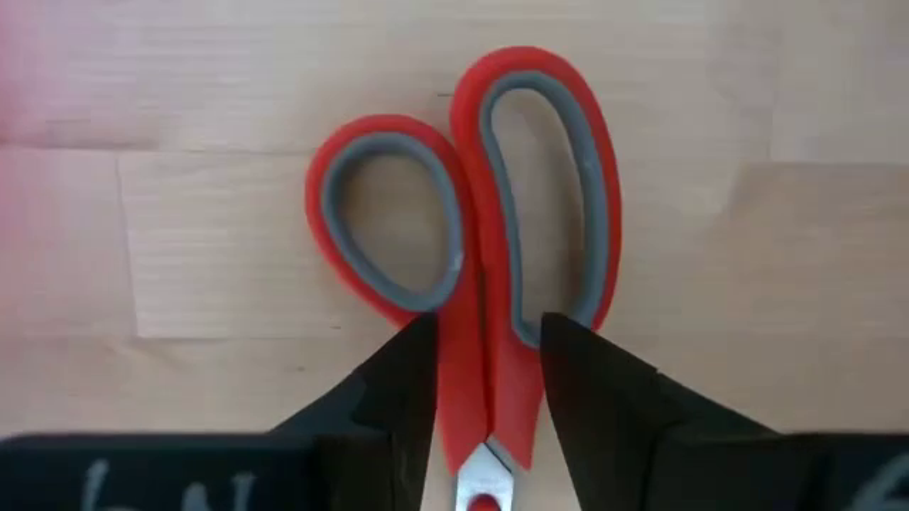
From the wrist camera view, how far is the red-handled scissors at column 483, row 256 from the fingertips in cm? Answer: roughly 2.2 centimeters
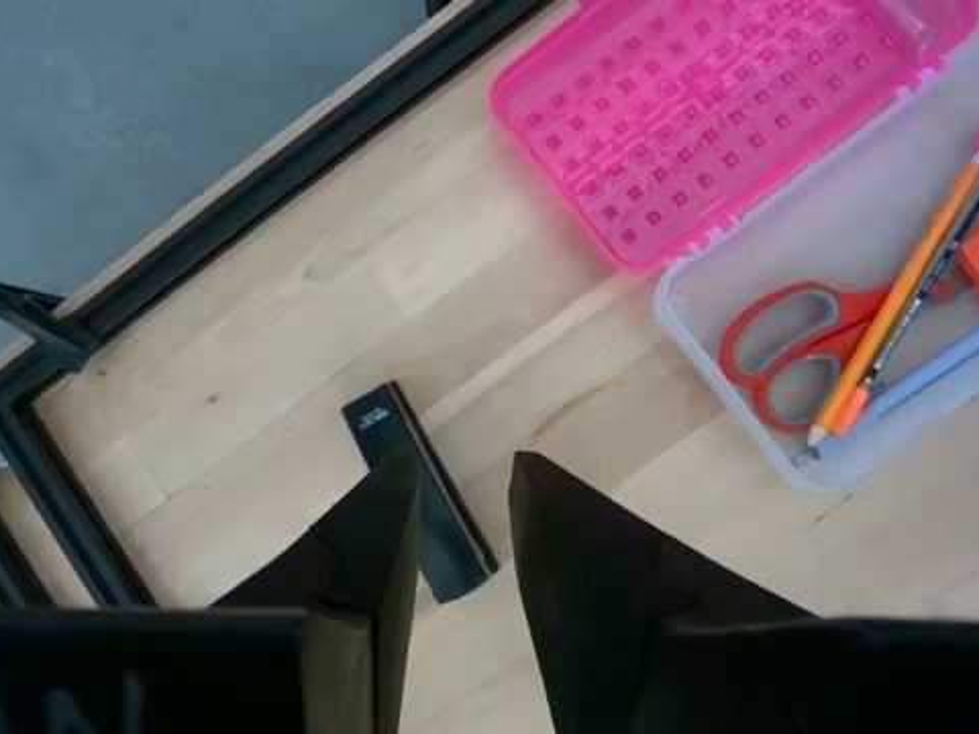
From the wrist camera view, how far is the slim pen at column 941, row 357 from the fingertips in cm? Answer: roughly 36.3 centimeters
